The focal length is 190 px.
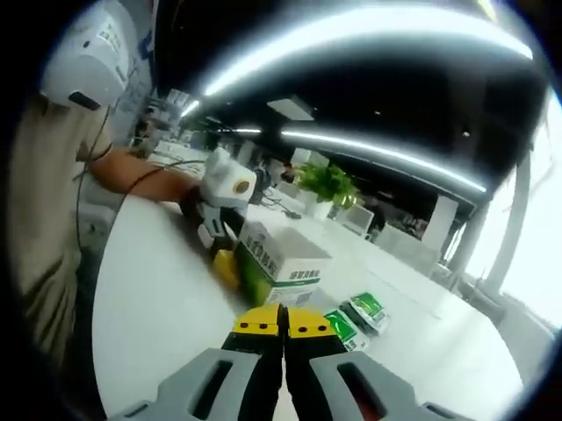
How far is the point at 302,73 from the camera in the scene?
2380mm

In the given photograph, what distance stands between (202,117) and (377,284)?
18.278ft

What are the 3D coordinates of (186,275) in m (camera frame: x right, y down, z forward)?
(-0.116, 0.067, 0.176)

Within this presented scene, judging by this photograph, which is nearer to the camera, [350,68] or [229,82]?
[350,68]

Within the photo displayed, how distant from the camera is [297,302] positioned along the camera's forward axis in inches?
8.09

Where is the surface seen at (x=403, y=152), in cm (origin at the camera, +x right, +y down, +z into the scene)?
(233.7, -131.8, 316.9)

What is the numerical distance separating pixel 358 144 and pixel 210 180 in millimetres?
4152

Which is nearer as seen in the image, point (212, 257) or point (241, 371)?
point (241, 371)

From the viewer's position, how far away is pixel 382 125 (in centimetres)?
285.4

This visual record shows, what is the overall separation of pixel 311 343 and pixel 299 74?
3381 mm

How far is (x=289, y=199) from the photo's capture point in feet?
4.497

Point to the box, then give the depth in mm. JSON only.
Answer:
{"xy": [283, 268], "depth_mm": 164}

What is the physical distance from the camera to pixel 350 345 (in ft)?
0.483

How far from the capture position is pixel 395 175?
4099 mm

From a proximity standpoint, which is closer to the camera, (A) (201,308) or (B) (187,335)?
(B) (187,335)

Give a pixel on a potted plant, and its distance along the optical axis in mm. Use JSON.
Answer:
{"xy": [328, 183], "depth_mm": 915}

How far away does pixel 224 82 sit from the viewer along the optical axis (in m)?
3.226

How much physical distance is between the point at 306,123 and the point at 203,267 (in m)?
4.530

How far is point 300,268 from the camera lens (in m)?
0.179
